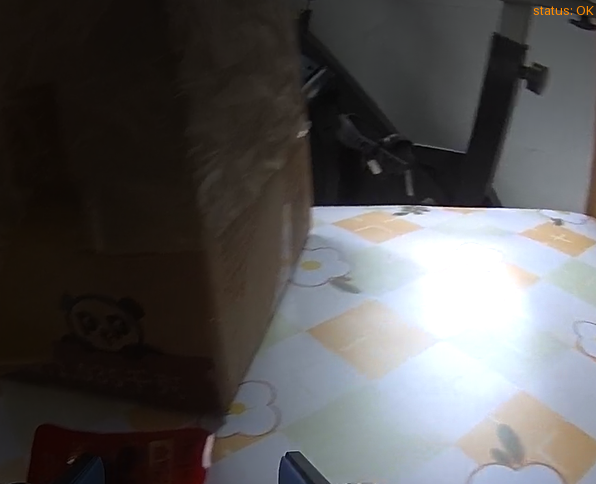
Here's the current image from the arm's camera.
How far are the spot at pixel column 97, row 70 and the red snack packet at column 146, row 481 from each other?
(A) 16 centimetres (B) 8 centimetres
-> (A) 16 centimetres
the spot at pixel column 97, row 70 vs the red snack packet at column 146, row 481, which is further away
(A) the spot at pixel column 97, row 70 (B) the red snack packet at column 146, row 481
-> (B) the red snack packet at column 146, row 481
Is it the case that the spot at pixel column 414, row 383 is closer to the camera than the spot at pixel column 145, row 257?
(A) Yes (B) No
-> (B) No
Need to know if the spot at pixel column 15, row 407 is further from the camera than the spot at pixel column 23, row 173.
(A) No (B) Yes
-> (B) Yes
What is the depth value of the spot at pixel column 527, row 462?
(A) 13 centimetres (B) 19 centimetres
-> (B) 19 centimetres
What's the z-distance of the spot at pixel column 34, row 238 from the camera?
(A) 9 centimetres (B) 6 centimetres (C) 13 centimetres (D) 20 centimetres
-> (D) 20 centimetres
